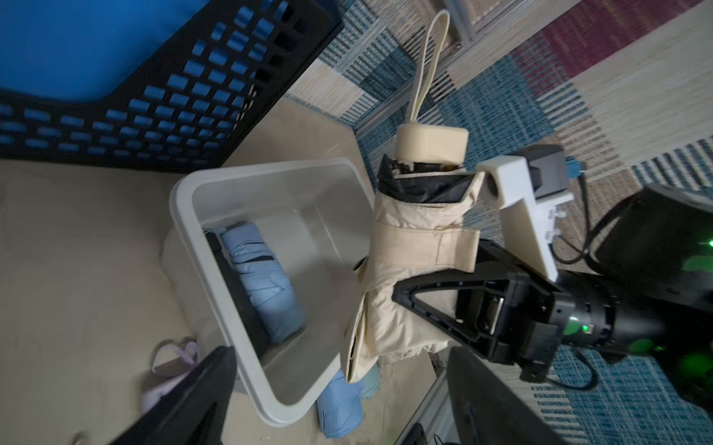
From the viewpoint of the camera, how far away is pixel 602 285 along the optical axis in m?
0.203

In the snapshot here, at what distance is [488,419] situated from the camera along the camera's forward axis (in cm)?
7.5

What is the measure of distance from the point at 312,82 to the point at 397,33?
0.226 meters

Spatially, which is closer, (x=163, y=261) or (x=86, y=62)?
(x=86, y=62)

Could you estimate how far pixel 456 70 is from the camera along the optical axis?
673mm

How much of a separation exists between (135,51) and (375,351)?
317 millimetres

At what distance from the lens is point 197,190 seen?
0.211m

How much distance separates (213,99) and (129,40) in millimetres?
72

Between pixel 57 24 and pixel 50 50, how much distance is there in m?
0.024

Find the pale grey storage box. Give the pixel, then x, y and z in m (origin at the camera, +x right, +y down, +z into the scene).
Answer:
[182,216], at (-0.137, -0.004, 0.189)

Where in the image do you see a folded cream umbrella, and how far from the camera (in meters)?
[416,247], 0.184 meters

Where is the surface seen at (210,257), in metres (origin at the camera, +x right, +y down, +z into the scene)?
(-0.116, 0.026, 0.192)

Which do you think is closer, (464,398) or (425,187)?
(464,398)

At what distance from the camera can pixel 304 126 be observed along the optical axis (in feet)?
2.023

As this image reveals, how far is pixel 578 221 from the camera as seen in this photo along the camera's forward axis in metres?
0.531

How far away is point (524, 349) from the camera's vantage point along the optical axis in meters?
0.178

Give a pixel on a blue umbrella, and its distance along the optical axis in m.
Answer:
[260,278], 0.333 m

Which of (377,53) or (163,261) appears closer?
(163,261)

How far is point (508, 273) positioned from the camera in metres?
0.181

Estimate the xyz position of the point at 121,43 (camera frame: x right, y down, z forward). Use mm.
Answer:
(-199, -143, 198)
